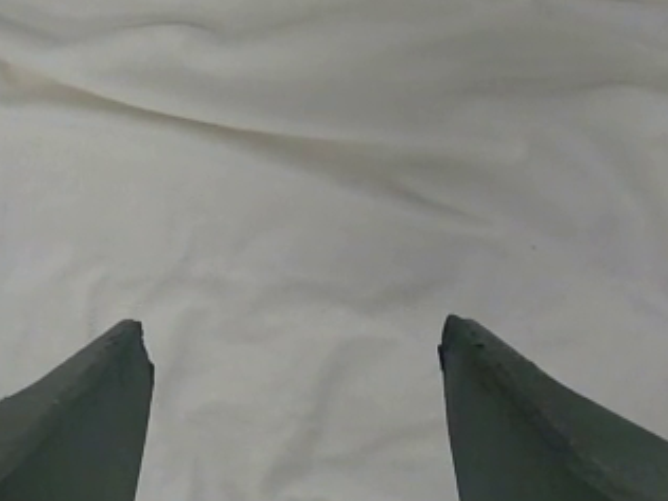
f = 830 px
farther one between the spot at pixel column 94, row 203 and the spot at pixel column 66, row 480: spot at pixel column 94, row 203
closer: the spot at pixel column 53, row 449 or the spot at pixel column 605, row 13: spot at pixel column 53, row 449
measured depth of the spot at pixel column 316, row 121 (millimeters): 302
